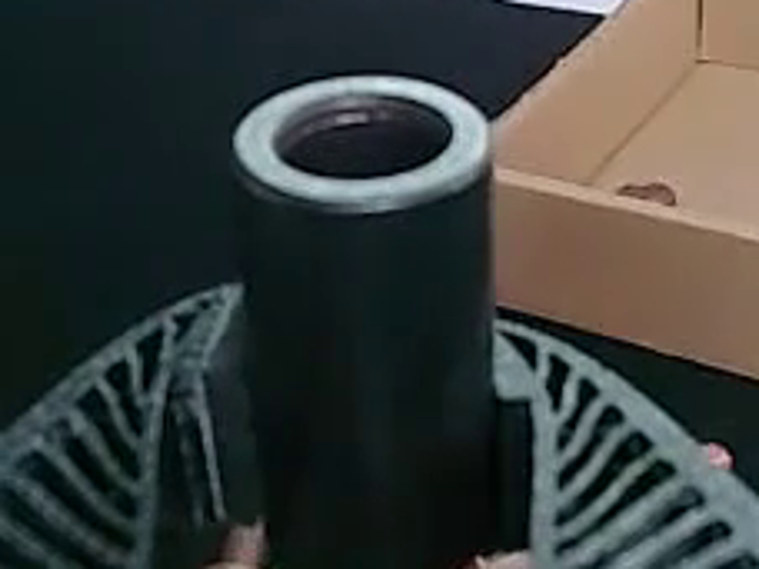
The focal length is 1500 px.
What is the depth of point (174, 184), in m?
0.462
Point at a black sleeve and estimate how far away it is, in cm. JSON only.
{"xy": [364, 324], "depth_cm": 11.0}
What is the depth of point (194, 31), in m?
0.563
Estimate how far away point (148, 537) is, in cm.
9.9
